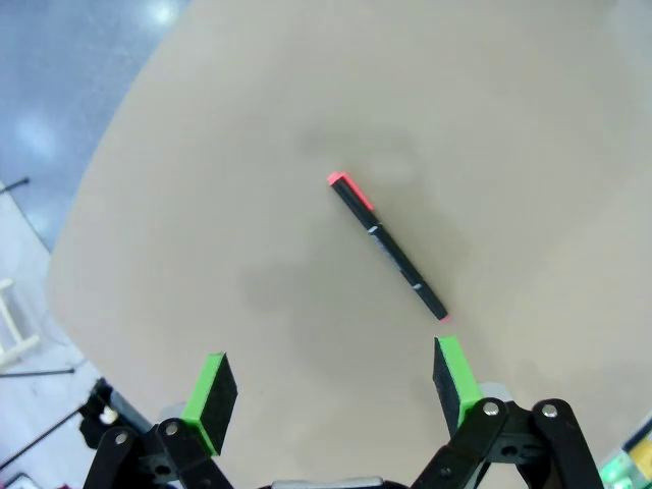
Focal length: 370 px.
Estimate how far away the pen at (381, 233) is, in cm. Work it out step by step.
Physical size ≈ 13.5 cm
Opposite edges: (334, 173), (448, 316)
Size in the image = √((448 - 334)² + (316 - 173)²) = 183 px
Depth = focal length · physical size / size in the image = 370 · 13.5 / 183 = 27.3 cm
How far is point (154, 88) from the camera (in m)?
0.28
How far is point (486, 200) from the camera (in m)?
0.25
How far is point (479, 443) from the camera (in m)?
0.08
